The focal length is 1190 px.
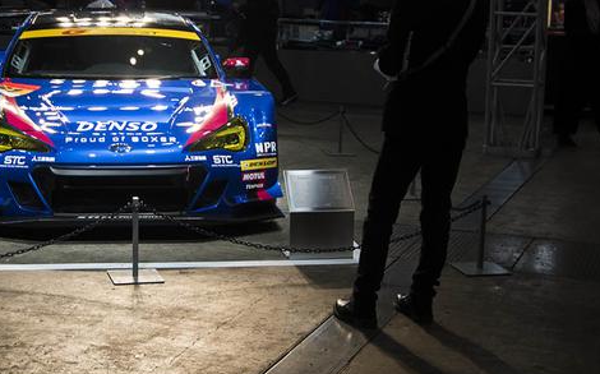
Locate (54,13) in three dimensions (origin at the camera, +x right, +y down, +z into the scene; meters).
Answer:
(-1.87, -1.32, 9.08)

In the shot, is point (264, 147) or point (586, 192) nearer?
point (264, 147)

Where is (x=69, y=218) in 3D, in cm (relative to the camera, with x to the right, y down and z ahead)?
(-135, 19, 704)

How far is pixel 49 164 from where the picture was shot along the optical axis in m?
6.98

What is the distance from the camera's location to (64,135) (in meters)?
7.03

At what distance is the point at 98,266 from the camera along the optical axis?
6.78 m

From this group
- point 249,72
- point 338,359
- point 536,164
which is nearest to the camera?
point 338,359

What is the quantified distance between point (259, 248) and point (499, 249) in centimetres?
162

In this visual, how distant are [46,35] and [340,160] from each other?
349cm

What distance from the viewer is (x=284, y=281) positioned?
259 inches

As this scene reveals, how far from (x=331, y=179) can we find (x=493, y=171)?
3805 millimetres

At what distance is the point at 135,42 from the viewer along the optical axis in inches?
340

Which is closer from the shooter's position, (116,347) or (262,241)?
(116,347)

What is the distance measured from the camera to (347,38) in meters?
16.1

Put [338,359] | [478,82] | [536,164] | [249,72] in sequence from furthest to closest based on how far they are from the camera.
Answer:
[478,82] → [536,164] → [249,72] → [338,359]

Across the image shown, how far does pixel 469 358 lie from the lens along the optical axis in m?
5.32

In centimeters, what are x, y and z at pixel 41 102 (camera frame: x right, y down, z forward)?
(-160, -52, 739)

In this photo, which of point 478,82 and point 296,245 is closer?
point 296,245

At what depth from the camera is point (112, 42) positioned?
28.4ft

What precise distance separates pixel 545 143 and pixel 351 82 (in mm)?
4050

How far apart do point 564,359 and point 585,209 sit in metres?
3.79

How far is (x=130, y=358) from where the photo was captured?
5180 mm

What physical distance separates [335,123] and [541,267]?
716 cm
